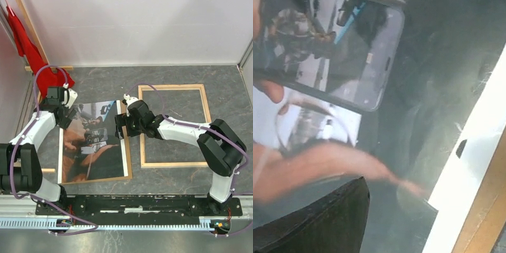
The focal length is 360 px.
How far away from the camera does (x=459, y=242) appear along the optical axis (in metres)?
0.198

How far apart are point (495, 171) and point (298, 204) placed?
0.472ft

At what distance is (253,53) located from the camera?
27.0 centimetres

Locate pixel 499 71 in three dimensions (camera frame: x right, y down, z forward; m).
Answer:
(0.061, -0.029, 0.176)

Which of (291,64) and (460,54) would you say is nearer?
(460,54)

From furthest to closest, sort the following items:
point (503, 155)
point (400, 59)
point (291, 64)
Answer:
point (291, 64), point (400, 59), point (503, 155)

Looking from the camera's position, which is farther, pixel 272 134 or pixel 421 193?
pixel 272 134

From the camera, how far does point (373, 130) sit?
0.730 ft

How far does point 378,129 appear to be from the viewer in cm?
22.0

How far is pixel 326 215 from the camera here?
110mm

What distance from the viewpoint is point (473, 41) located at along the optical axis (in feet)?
0.600

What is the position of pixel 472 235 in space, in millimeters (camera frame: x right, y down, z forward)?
(52, 62, 193)

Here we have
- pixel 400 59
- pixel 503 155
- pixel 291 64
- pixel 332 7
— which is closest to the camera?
pixel 503 155

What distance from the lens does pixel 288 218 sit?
10.7 cm

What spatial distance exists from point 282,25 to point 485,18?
136mm

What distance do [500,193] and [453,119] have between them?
0.048 metres

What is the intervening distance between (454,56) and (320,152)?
0.111 meters

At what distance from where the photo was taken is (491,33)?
17.7 cm

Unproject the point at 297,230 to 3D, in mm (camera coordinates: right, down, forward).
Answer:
(-20, 27, 97)

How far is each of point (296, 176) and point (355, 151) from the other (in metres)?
0.054

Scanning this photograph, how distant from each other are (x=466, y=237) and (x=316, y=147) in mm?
114

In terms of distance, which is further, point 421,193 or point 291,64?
point 291,64

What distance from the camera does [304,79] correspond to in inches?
9.75
